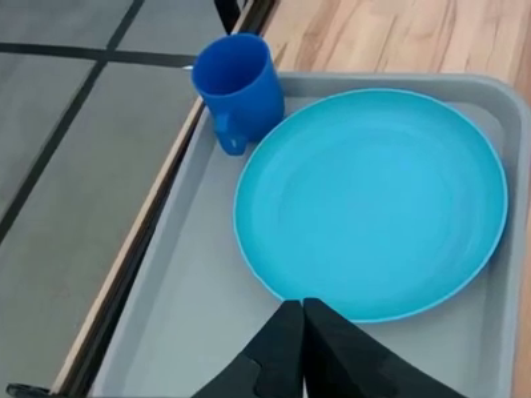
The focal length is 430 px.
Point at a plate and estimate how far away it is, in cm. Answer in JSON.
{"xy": [370, 214], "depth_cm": 43.5}
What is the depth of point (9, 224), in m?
1.898
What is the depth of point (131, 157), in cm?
186.7
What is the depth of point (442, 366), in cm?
36.3
